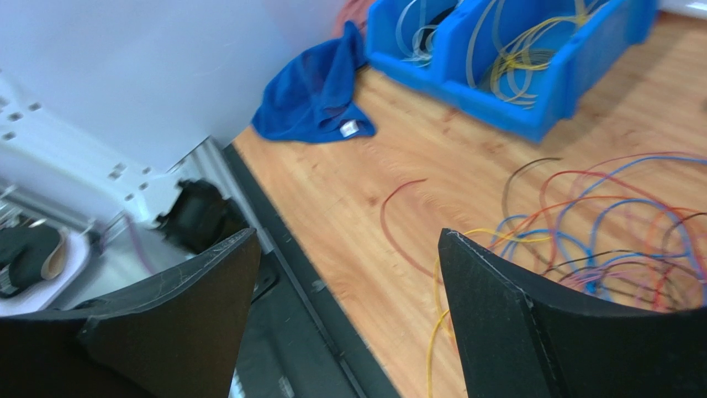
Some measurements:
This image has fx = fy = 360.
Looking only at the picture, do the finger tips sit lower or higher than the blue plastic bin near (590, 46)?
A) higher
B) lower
B
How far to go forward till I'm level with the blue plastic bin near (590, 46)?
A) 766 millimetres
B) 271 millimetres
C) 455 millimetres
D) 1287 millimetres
B
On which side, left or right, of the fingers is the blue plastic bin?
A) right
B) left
A
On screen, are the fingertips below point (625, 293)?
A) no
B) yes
A
